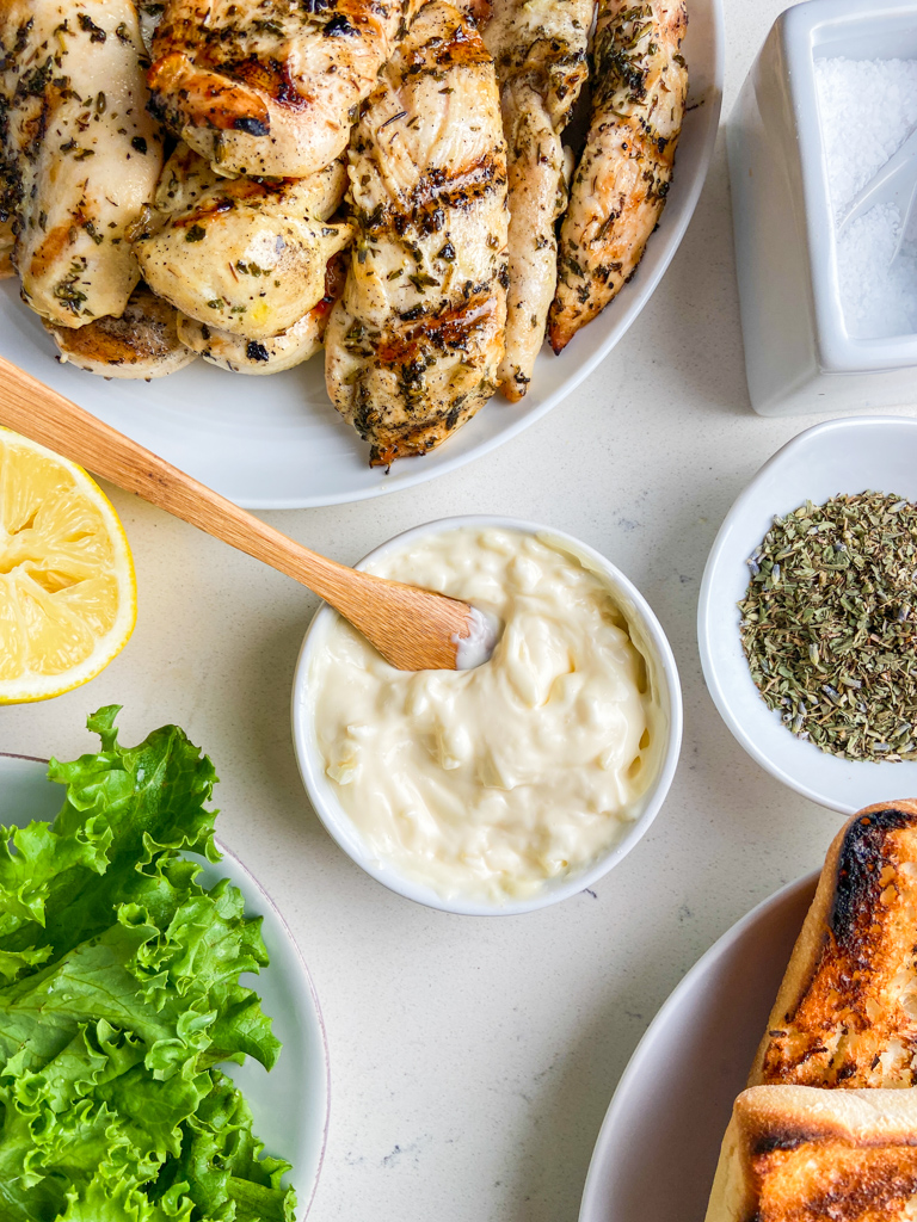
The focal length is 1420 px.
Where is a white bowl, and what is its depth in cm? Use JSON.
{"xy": [553, 888], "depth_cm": 34.8}
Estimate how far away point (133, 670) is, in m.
0.378
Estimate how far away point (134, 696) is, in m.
0.377
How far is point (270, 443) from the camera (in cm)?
36.4
